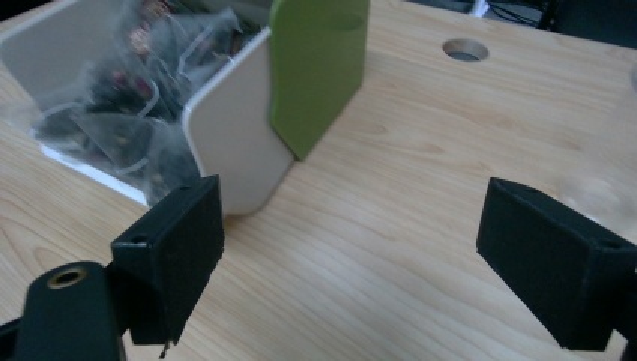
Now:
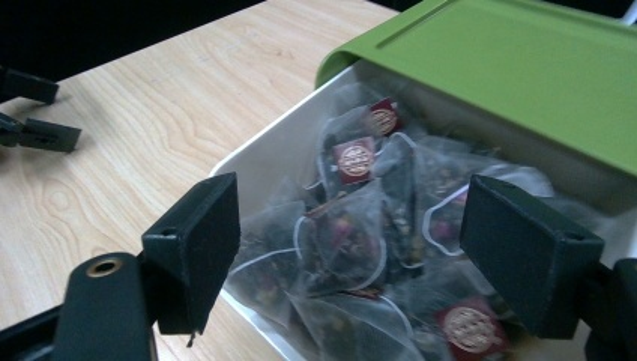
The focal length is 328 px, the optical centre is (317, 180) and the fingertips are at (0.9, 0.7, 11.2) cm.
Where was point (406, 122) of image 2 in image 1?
[178, 10]
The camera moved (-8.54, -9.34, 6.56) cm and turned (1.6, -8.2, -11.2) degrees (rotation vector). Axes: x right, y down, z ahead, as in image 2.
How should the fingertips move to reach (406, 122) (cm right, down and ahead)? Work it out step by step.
Same point in image 1: (178, 10)
Lens distortion: small
Corrected for the turn = (178, 10) rotated by (-1.6, 8.2, 11.2) degrees = (264, 10)
Disparity in x = 264 - 406 = -142 px
Pixels from centre = 264 - 317 = -53 px
Depth = (focal length · move right - pixels from centre · move ahead) / disparity = (328 · (-8.54) - (-53) · 6.56) / (-142) = (-2801.12 - (-347.68)) / (-142) = -2453.44 / (-142) = 17.3 cm
Right of the camera = (x - centre x) · depth / focal length = (406 - 317) · 17.3 / 328 = 4.7 cm
Down from the camera = (y - centre y) · depth / focal length = (122 - 180) · 17.3 / 328 = -3.1 cm
Offset = (right, down, depth) - fingertips = (4.7, -3.1, 17.3) - (0.9, 0.7, 11.2) = (3.8, -3.8, 6.1) cm
Would closing now pinch that exact spot? no
